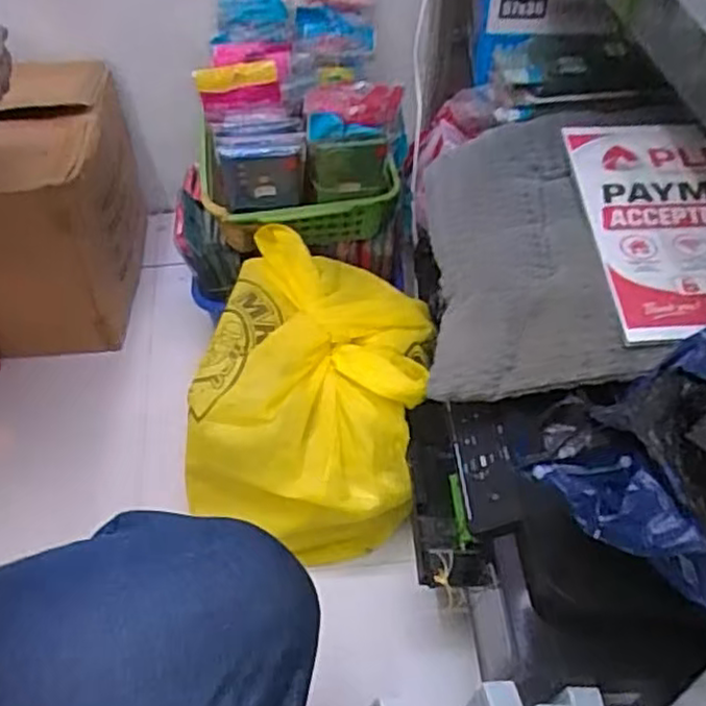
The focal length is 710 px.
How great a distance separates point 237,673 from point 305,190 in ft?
2.106

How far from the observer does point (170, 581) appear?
1.307 ft

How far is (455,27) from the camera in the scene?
115.0cm

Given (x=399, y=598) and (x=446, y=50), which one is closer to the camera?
(x=399, y=598)

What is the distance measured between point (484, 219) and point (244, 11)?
0.597 meters

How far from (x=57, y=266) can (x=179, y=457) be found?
36.6 cm

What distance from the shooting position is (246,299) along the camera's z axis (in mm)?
844

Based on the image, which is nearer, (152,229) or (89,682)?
(89,682)

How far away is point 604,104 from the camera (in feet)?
2.870

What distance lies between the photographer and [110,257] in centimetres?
104.9

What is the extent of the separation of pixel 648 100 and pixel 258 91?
0.470m

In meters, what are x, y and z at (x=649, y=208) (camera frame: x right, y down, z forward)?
(0.292, -0.142, 0.737)

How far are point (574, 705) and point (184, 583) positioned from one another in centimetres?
34.0

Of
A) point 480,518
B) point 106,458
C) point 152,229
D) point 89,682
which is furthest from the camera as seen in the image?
point 152,229

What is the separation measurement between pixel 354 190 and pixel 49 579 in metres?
0.652

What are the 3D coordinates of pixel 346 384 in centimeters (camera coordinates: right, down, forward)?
(-0.8, 3.4, 77.3)

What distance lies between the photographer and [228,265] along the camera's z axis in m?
1.025

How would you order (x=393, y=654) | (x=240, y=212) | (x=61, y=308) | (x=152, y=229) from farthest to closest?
(x=152, y=229)
(x=61, y=308)
(x=240, y=212)
(x=393, y=654)

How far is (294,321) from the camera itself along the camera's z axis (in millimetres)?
818

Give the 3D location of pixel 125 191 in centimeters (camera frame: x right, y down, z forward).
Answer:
(-40.0, -28.3, 125.2)

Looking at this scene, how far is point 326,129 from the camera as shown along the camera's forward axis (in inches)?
33.46

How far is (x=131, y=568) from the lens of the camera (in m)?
0.409
